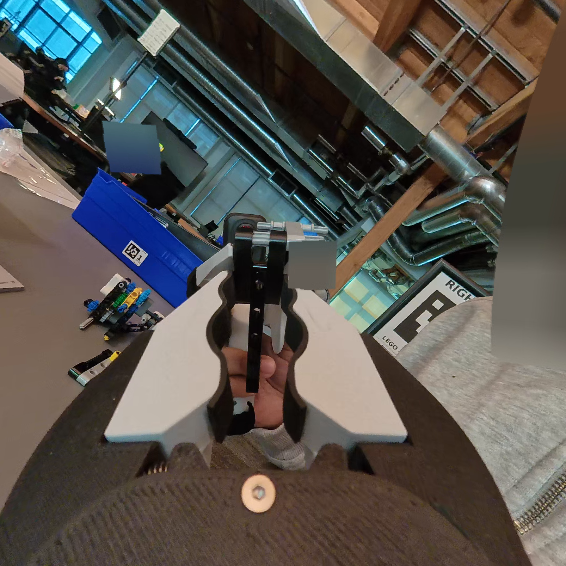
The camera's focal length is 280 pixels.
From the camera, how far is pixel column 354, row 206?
Somewhere near 196.3 inches.

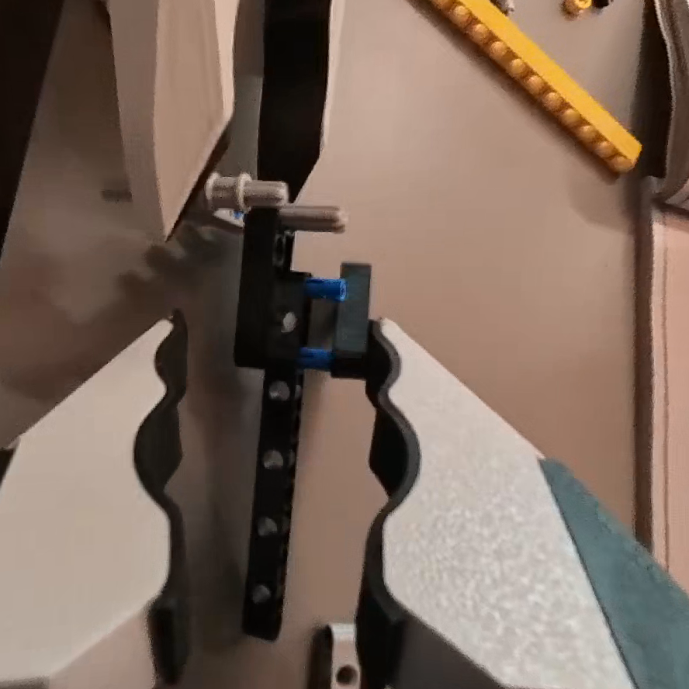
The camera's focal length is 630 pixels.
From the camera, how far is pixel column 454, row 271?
Somewhere near 7.6 inches.

